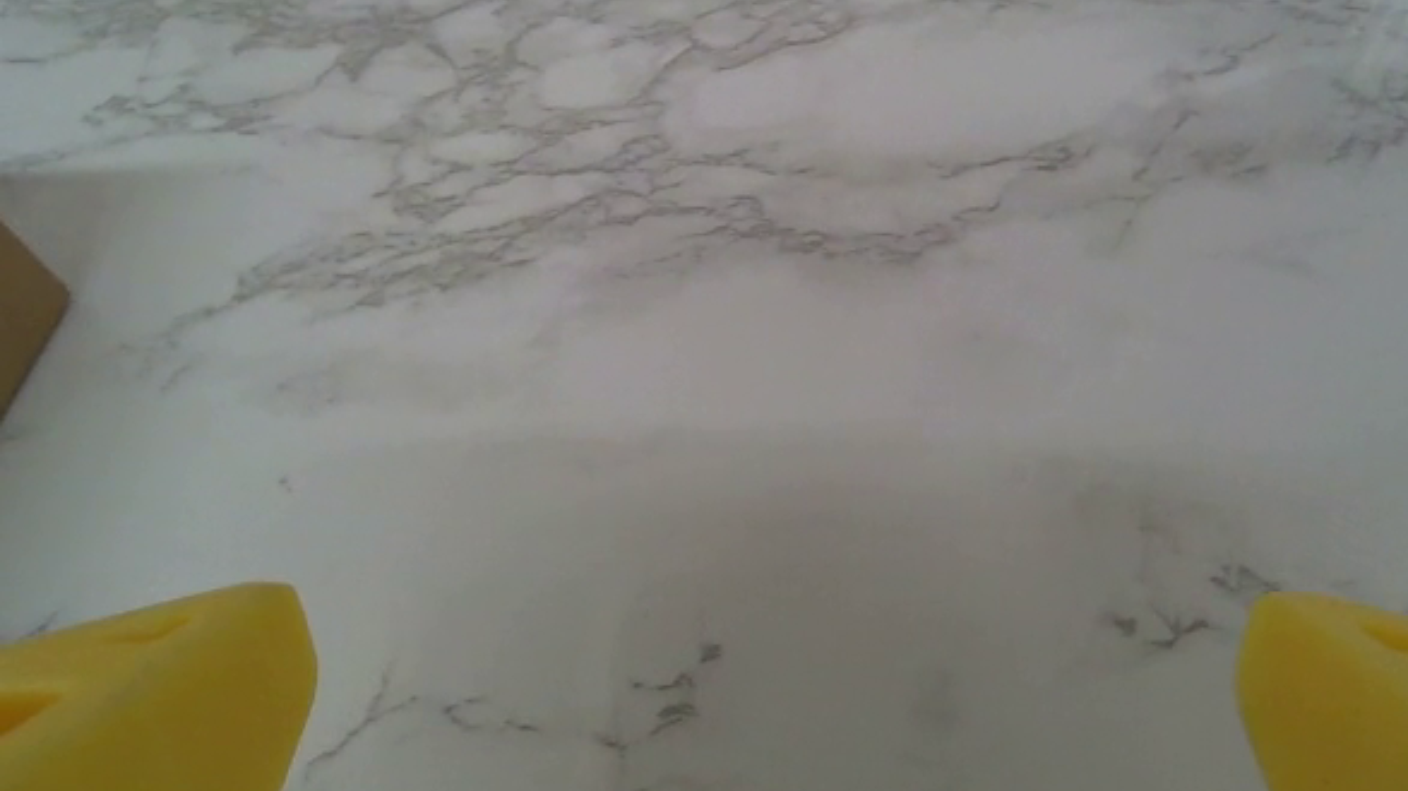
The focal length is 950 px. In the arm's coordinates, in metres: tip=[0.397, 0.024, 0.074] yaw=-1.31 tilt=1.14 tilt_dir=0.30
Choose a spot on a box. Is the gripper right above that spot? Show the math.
Box: pixel (34, 299)
Going straight down, the gripper lands at: (807, 786)
Error right in the picture ≈ -0.164 m
Error up in the picture ≈ 0.092 m
Picture right, in the arm's axes = (cos(yaw), sin(yaw)) = (cos(-1.31), sin(-1.31)) = (0.258, -0.966)
Picture up, in the arm's axes = (-sin(yaw), cos(yaw)) = (0.966, 0.258)
Move = error right × picture right + error up × picture up = -0.164 × (0.258, -0.966) + 0.092 × (0.966, 0.258) = (0.047, 0.182) m
New position = tip + move = (0.397, 0.024) + (0.047, 0.182) = (0.444, 0.206) m
Length of the move = √(0.047² + 0.182²) = 0.188 m
Lined up (within 0.02 m)? 0.188 ≥ 0.02, so no
